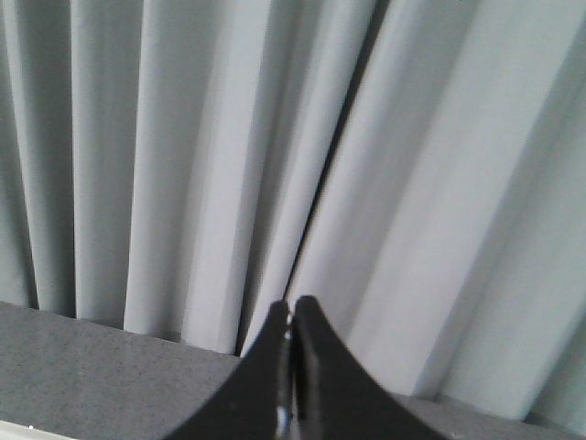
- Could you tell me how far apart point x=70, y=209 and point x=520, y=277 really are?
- Approximately 0.672 m
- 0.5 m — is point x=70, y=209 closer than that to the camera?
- No
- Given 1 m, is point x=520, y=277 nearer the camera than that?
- Yes
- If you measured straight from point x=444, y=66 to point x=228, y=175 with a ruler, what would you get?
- Approximately 0.298 m
